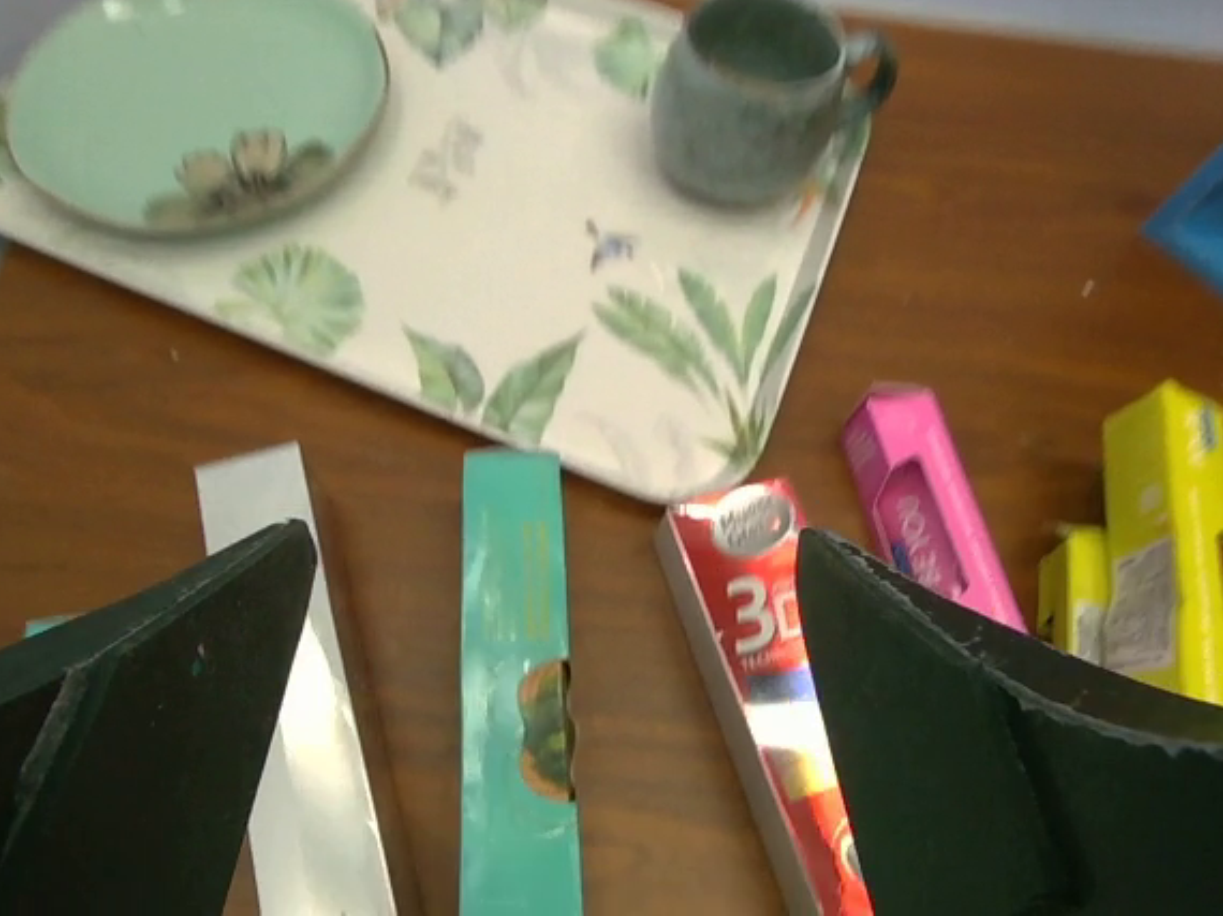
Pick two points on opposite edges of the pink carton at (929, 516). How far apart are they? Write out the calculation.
Real size ≈ 4.5 cm
Edge pixels: (879, 536), (975, 499)
Size in the image = √((975 - 879)² + (536 - 499)²) = 103 px
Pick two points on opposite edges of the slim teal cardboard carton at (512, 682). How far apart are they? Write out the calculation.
Real size ≈ 3.8 cm
Edge pixels: (462, 682), (567, 682)
Size in the image = 567 - 462 = 105 px
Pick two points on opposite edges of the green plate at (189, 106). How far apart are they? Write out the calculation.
Real size ≈ 19.4 cm
Edge pixels: (8, 128), (387, 80)
Size in the image = √((387 - 8)² + (128 - 80)²) = 382 px
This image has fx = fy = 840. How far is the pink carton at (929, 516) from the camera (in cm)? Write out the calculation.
Distance = focal length × real size / size in the image = 840 × 4.5 / 103 = 36.7 cm
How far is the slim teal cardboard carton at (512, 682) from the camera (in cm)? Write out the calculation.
Distance = focal length × real size / size in the image = 840 × 3.8 / 105 = 30.4 cm
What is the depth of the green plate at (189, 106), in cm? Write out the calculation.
Distance = focal length × real size / size in the image = 840 × 19.4 / 382 = 42.7 cm
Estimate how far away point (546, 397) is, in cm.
40.3
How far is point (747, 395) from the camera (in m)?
0.413
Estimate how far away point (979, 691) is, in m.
0.080
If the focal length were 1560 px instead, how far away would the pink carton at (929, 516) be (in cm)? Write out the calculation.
Distance = focal length × real size / size in the image = 1560 × 4.5 / 103 = 68.2 cm
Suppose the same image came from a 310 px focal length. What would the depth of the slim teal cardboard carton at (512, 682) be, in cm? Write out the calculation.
Distance = focal length × real size / size in the image = 310 × 3.8 / 105 = 11.2 cm
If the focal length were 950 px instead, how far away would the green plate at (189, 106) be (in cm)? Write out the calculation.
Distance = focal length × real size / size in the image = 950 × 19.4 / 382 = 48.2 cm
